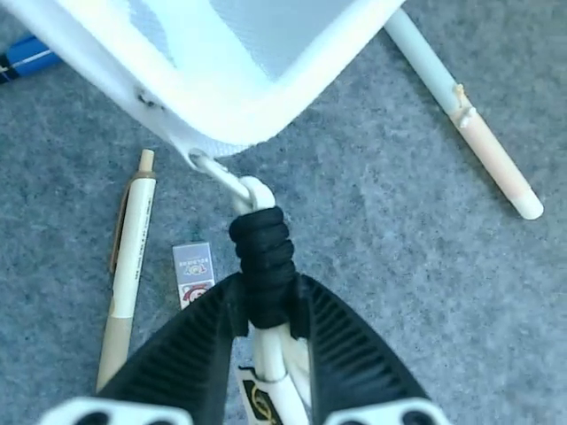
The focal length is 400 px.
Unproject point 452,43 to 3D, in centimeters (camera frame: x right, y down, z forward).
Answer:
(8.5, -9.2, 21.7)

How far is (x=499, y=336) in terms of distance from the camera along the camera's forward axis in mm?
218

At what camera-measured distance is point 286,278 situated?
12.3cm

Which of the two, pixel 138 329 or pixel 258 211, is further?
pixel 138 329

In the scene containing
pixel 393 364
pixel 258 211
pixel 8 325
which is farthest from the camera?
pixel 8 325

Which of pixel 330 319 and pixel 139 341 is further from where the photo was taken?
pixel 139 341

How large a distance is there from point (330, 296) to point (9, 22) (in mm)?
189

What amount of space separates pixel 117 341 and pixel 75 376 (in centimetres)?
2.6

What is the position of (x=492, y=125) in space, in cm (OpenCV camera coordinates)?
(10.9, -4.8, 22.1)

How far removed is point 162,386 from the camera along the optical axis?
0.082m

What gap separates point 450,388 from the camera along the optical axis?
213mm

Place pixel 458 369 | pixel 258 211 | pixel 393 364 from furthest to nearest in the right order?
pixel 458 369 > pixel 258 211 > pixel 393 364

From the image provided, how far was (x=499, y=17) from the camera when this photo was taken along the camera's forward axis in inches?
8.75

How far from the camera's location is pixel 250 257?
0.401 feet

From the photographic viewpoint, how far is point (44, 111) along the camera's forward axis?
18.2cm

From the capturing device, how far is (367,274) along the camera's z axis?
8.12 inches

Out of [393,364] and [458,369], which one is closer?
[393,364]

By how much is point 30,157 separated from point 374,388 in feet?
0.587

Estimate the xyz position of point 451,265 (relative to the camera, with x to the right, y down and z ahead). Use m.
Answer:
(0.084, 0.028, 0.214)

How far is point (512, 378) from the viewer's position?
219mm

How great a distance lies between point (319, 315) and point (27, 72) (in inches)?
6.81

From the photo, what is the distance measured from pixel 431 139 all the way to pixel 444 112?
0.016 m

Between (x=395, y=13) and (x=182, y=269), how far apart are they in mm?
168
